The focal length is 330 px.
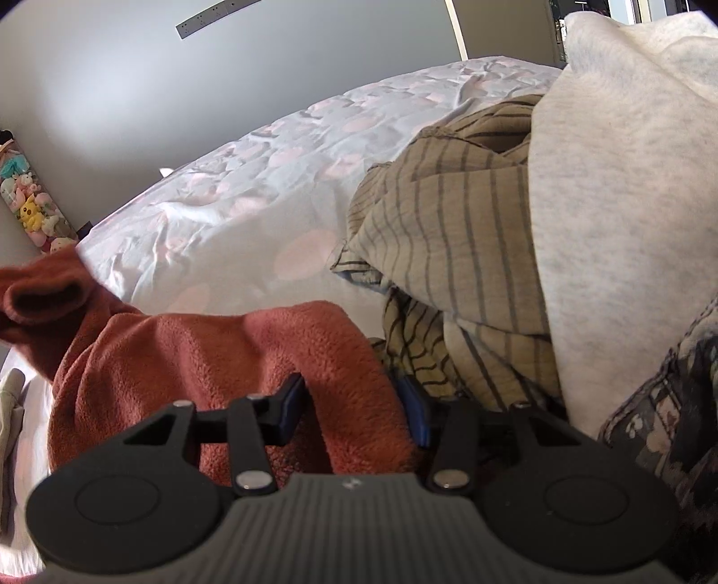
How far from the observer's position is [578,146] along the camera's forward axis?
0.316 ft

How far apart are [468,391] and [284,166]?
1.663 ft

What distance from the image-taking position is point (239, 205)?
1.578 ft

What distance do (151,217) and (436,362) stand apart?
69.9cm

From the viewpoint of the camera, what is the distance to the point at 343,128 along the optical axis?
1.907 feet

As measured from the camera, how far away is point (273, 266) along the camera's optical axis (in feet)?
1.11

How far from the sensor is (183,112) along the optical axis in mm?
1355

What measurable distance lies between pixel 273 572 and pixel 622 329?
4.36 inches

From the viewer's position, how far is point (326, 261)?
0.31 metres

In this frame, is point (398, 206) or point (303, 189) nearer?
point (398, 206)

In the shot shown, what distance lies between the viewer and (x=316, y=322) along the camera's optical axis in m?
0.14

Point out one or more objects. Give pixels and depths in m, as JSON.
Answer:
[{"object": "fleece", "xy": [215, 355], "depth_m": 0.154}, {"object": "crumpled striped shirt", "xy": [448, 225], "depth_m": 0.131}, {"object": "heathered grey sweatshirt", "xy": [628, 201], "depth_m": 0.078}]

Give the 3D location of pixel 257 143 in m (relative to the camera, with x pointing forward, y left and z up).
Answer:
(0.744, 0.236, 0.394)

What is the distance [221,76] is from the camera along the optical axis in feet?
4.20

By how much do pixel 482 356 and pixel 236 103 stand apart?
1741 millimetres

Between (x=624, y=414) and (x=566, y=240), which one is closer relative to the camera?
(x=624, y=414)

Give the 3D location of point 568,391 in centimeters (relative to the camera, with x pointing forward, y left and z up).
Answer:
(10.1, -7.8, -3.2)

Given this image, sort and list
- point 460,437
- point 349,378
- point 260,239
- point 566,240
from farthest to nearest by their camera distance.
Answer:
point 260,239
point 349,378
point 566,240
point 460,437
